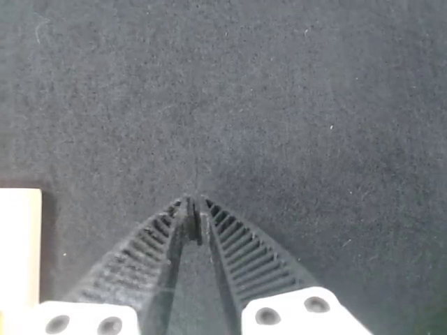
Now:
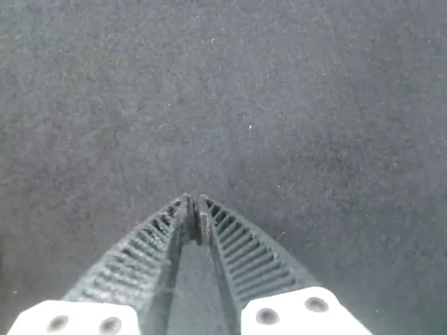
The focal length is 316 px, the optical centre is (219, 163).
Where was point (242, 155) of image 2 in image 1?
[318, 155]
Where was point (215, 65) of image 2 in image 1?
[305, 57]
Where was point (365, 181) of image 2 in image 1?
[439, 203]
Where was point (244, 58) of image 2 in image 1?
[335, 56]
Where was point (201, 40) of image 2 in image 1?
[294, 29]
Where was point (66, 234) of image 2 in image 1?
[126, 203]
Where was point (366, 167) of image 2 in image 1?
[442, 189]
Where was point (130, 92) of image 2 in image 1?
[213, 70]
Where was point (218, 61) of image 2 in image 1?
[309, 54]
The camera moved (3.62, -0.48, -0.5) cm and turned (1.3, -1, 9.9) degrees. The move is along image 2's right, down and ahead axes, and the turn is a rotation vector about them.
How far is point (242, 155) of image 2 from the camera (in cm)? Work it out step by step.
Same point in image 1: (318, 155)
Lens distortion: small
With the camera's turn undone = (318, 155) rotated by (-1.3, 1, -9.9) degrees = (322, 145)
Parallax in x = 322 - 242 = 80 px
Pixels from centre = 322 - 219 = 103 px
Depth = (focal length × move right - pixels from centre × move ahead) / parallax = (316 × 3.62 - 103 × (-0.5)) / 80 = (1143.92 - (-51.5)) / 80 = 1195.42 / 80 = 14.9 cm
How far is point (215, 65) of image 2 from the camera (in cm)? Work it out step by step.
Same point in image 1: (305, 57)
Lens distortion: small
With the camera's turn undone = (305, 57) rotated by (-1.3, 1, -9.9) degrees = (291, 51)
Parallax in x = 291 - 215 = 76 px
Pixels from centre = 291 - 219 = 72 px
Depth = (focal length × move right - pixels from centre × move ahead) / parallax = (316 × 3.62 - 72 × (-0.5)) / 76 = (1143.92 - (-36)) / 76 = 1179.92 / 76 = 15.5 cm
